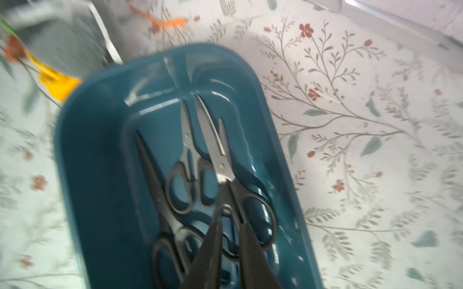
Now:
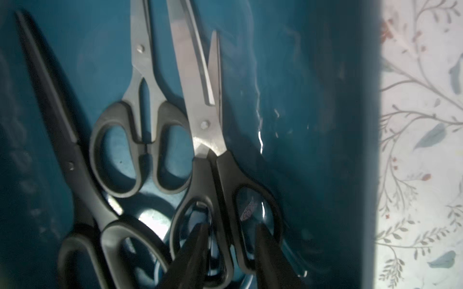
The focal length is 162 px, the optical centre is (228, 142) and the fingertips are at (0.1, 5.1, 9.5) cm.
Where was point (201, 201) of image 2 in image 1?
[225, 208]
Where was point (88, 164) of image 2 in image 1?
[166, 197]
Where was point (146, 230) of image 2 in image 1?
[198, 230]
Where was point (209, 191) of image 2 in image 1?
[228, 201]
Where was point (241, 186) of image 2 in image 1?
[247, 197]
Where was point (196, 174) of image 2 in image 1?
[220, 193]
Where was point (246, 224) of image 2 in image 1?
[255, 222]
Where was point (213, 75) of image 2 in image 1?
[222, 140]
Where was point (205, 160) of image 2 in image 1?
[224, 185]
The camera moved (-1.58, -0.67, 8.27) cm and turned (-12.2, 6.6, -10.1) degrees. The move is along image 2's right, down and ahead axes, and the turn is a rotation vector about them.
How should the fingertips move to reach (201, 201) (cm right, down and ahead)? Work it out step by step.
In image 1: (225, 208)
Lens distortion: small, but non-square pixels can throw off triangulation
Estimated depth ~ 10.1 cm
Right of the camera ~ -1.7 cm
Down from the camera ~ 3.4 cm
From the fingertips = (right, down, depth) - fingertips = (-1.7, 3.4, 10.1) - (0.1, 5.1, 9.5) = (-1.8, -1.7, 0.6) cm
Would closing now pinch that exact spot? maybe
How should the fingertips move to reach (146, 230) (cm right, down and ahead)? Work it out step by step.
In image 1: (198, 230)
Lens distortion: small, but non-square pixels can throw off triangulation
Estimated depth ~ 11.2 cm
Right of the camera ~ -5.7 cm
Down from the camera ~ 5.7 cm
From the fingertips = (right, down, depth) - fingertips = (-5.7, 5.7, 11.2) - (0.1, 5.1, 9.5) = (-5.8, 0.6, 1.7) cm
Would closing now pinch that exact spot? no
